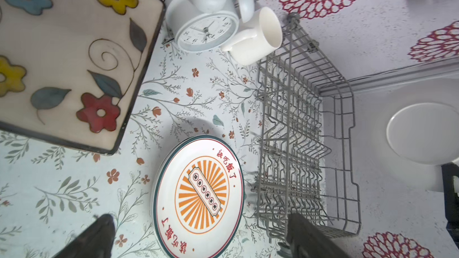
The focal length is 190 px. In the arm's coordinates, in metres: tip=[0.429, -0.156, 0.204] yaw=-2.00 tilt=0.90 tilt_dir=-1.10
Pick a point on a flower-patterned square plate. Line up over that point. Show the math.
Flower-patterned square plate: at (56, 18)
Spot straight below the gripper: (117, 183)
Gap right in the picture ≈ -0.080 m
Gap up in the picture ≈ 0.157 m
Picture right, in the arm's axes = (cos(yaw), sin(yaw)) = (cos(-2.00), sin(-2.00)) = (-0.416, -0.909)
Picture up, in the arm's axes = (-sin(yaw), cos(yaw)) = (0.909, -0.416)
Move = gap right · picture right + gap up · picture up = -0.080 · (-0.416, -0.909) + 0.157 · (0.909, -0.416) = (0.176, 0.007) m
Goal = tip + move = (0.429, -0.156) + (0.176, 0.007) = (0.605, -0.149) m
Distance to move = √(0.176² + 0.007²) = 0.176 m
Lined up to begin with (within 0.02 m)? 0.176 ≥ 0.02, so no
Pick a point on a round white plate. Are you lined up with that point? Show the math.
Round white plate: at (198, 197)
Spot straight below the gripper: (117, 183)
Gap right in the picture ≈ 0.113 m
Gap up in the picture ≈ -0.026 m
Picture right, in the arm's axes = (cos(yaw), sin(yaw)) = (cos(-2.00), sin(-2.00)) = (-0.416, -0.909)
Picture up, in the arm's axes = (-sin(yaw), cos(yaw)) = (0.909, -0.416)
Move = gap right · picture right + gap up · picture up = 0.113 · (-0.416, -0.909) + (-0.026) · (0.909, -0.416) = (-0.071, -0.092) m
Goal = tip + move = (0.429, -0.156) + (-0.071, -0.092) = (0.358, -0.248) m
Distance to move = √((-0.071)² + (-0.092)²) = 0.116 m
Lined up (within 0.02 m)? 0.116 ≥ 0.02, so no
